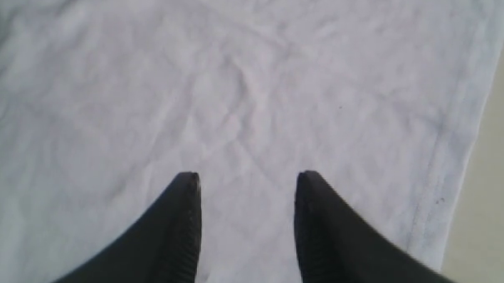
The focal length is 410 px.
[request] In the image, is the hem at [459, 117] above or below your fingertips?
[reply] Above
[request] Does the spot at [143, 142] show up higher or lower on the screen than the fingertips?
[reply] Higher
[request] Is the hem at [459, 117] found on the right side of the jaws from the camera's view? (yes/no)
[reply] Yes
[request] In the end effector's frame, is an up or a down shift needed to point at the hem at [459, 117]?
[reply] down
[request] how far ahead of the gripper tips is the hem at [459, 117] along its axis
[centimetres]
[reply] 13.9
